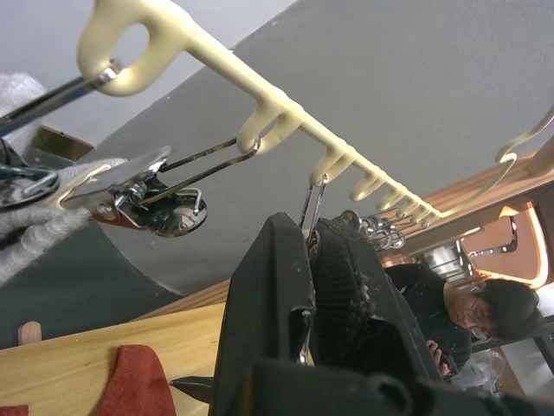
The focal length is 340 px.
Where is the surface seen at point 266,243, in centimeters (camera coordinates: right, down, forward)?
(-0.2, 0.8, 7.7)

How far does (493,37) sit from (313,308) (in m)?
0.721

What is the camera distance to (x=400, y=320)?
0.062 m

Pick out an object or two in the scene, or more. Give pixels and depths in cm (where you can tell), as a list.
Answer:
- metal clip (309, 209)
- person (486, 317): 95.4 cm

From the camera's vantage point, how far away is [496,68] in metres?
0.592

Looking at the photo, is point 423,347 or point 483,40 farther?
point 483,40

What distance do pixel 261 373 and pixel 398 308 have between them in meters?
0.030

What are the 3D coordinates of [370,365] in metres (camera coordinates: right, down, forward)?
(0.017, 0.030, 0.064)

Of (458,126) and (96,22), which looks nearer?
(96,22)

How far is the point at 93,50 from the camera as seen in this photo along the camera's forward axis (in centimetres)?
9.5

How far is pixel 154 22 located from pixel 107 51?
0.018 meters

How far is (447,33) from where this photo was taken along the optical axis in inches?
24.92

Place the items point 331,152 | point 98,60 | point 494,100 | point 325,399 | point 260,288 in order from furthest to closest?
point 494,100 → point 331,152 → point 98,60 → point 260,288 → point 325,399

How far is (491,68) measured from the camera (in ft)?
1.953

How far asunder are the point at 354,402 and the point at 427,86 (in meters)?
0.730

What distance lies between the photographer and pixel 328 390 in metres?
0.047

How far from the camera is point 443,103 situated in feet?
2.093

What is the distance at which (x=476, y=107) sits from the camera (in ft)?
1.993
